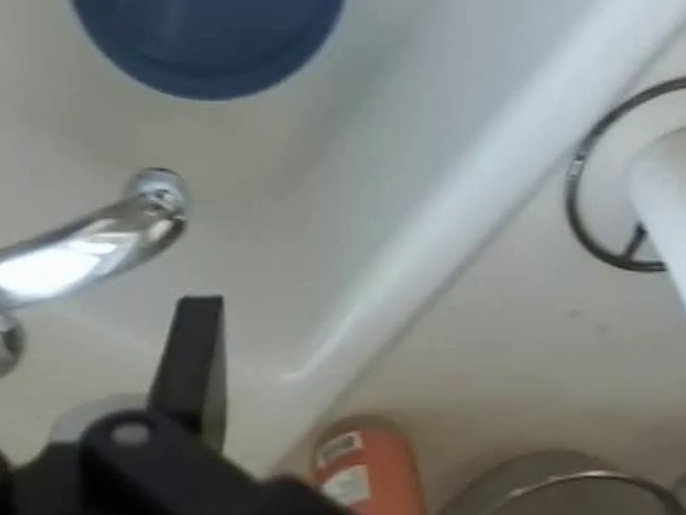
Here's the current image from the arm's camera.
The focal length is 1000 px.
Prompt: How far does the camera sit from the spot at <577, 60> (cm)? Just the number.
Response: 51.4

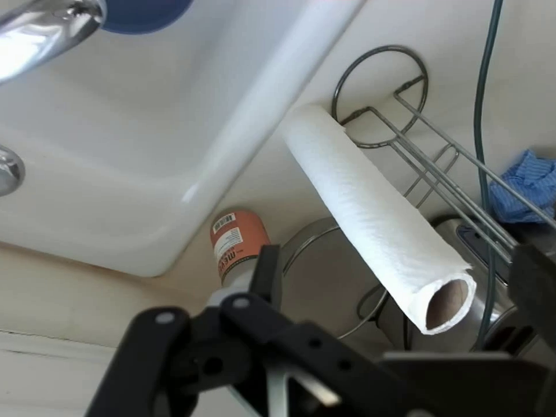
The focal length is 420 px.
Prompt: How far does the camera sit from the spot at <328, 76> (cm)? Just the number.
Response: 46.1

